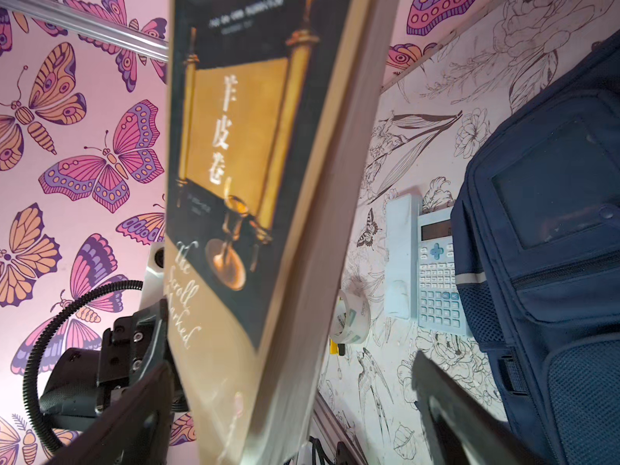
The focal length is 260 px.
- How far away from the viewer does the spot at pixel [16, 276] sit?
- The spot at pixel [16, 276] sits about 52.9 centimetres away.
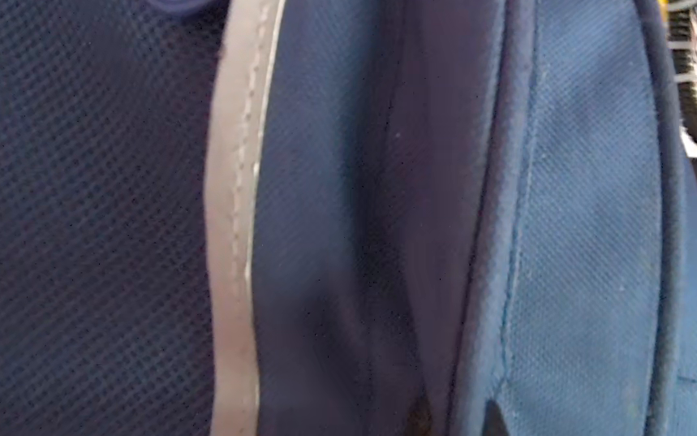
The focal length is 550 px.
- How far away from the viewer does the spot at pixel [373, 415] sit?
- The spot at pixel [373, 415] sits about 10.8 centimetres away.
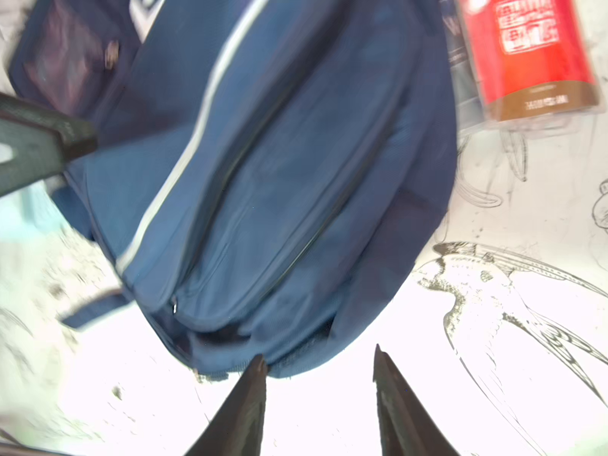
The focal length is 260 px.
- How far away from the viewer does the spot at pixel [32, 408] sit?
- The spot at pixel [32, 408] sits about 36.4 centimetres away.
